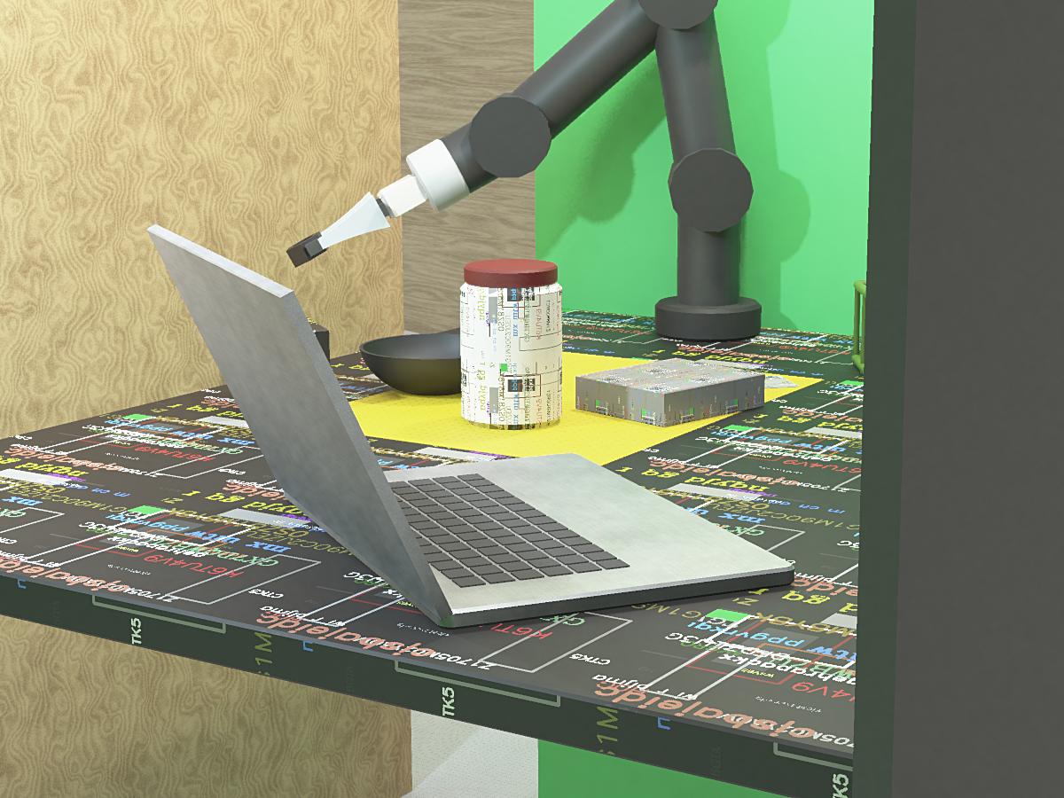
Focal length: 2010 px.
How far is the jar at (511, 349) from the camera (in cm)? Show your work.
Physical size ≈ 14.3 cm
Edge pixels: (511, 259), (511, 429)
Size in pixels = 429 - 259 = 170 px
Distance = focal length * physical size / size in pixels = 2010 * 14.3 / 170 = 169.1 cm
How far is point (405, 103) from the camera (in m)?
5.97
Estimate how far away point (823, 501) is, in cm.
144.1
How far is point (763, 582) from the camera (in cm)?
122.8
